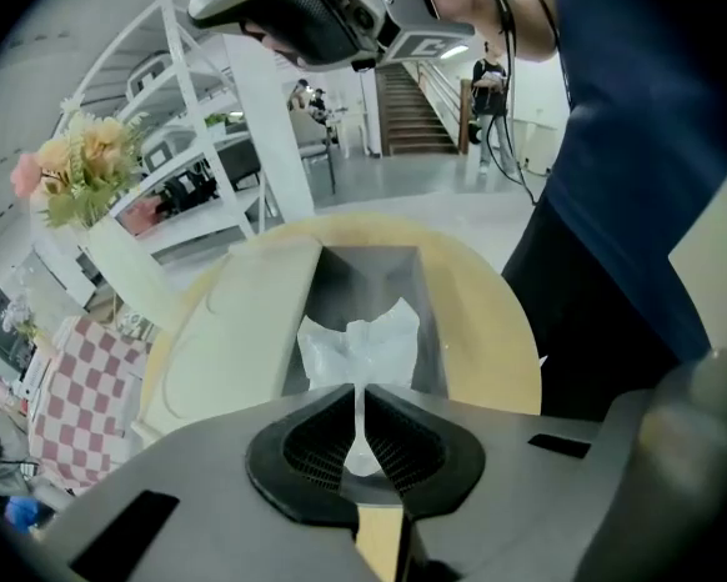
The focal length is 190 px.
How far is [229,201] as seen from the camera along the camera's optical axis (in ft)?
2.705

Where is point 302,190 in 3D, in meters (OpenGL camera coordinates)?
(-0.470, 0.794, -1.342)

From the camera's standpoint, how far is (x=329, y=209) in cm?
153.9

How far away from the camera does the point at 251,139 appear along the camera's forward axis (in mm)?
929

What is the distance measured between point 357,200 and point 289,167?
2.097ft

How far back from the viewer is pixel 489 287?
0.247 m

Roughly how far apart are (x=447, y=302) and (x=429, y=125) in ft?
12.278

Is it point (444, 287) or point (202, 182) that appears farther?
point (202, 182)

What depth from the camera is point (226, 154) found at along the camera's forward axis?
42.36 inches

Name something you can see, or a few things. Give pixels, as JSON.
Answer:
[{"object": "open box", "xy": [374, 277]}, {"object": "crumpled white paper", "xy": [361, 347]}]

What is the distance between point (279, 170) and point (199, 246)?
1.348 metres

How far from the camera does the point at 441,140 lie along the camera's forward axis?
2530 mm

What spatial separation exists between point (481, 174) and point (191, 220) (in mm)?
3018

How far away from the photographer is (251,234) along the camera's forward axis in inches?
39.04

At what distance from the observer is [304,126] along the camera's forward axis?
1.219 m

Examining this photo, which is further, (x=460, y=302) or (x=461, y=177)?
(x=461, y=177)

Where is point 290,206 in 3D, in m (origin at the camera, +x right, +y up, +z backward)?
(-0.562, 0.657, -1.334)

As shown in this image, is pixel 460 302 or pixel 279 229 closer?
pixel 460 302
